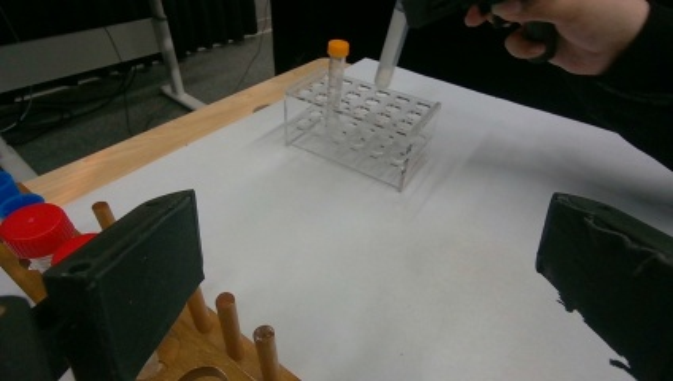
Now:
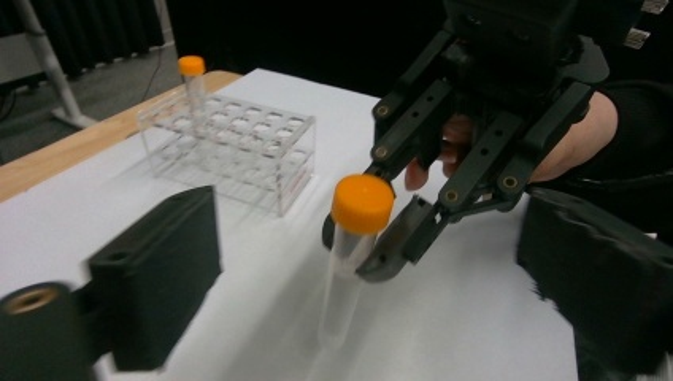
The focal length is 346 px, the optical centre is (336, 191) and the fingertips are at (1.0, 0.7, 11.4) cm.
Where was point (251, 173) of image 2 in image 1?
[377, 149]
